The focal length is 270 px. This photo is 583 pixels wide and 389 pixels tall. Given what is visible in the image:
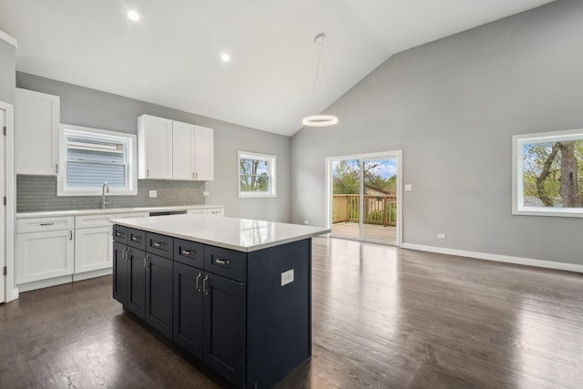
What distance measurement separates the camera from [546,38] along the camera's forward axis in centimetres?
413

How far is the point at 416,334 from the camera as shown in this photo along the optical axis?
87.6 inches

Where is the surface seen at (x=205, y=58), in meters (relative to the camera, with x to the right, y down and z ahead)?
(-1.35, -2.13, 4.17)

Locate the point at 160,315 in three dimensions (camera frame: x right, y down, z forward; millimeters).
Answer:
(-1013, 939, 2061)

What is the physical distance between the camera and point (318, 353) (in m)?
1.97

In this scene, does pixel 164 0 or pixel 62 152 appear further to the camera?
pixel 62 152

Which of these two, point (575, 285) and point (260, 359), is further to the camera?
point (575, 285)

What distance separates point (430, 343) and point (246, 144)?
5.50 meters

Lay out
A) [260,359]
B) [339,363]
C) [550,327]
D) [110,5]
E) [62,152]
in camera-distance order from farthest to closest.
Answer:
[62,152]
[110,5]
[550,327]
[339,363]
[260,359]

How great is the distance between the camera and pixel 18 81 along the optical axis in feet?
11.4

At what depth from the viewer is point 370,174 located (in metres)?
6.16

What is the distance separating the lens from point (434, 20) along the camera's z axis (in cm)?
453

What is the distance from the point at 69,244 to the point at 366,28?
5704mm

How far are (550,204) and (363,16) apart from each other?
433 cm

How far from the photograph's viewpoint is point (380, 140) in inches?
232

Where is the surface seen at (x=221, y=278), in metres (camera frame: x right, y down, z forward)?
(-0.41, 0.49, 1.57)

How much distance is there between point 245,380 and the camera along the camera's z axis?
1469 millimetres

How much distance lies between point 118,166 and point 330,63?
4.29 m

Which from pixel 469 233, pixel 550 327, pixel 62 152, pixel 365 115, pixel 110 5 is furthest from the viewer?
pixel 365 115

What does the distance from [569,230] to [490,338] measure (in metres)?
3.21

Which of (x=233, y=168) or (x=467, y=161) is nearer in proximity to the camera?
(x=467, y=161)

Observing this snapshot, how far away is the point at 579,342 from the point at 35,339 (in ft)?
14.2

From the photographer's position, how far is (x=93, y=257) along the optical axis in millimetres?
3551
